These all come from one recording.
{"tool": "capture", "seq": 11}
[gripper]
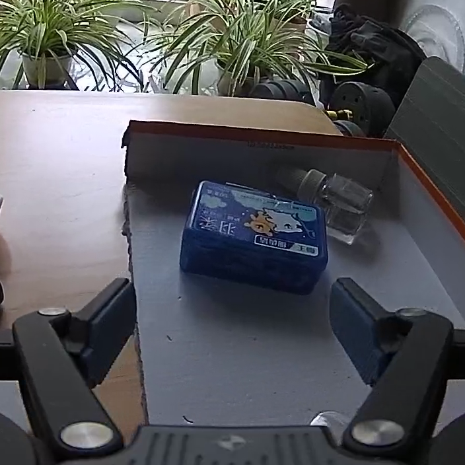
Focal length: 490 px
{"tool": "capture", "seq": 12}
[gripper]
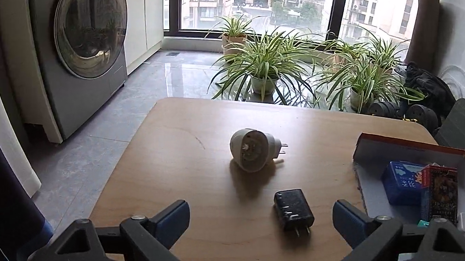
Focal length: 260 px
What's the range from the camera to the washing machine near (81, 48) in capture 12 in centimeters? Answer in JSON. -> {"estimate_cm": 78}
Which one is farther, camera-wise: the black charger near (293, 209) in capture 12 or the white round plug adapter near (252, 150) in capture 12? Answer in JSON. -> {"estimate": "white round plug adapter"}
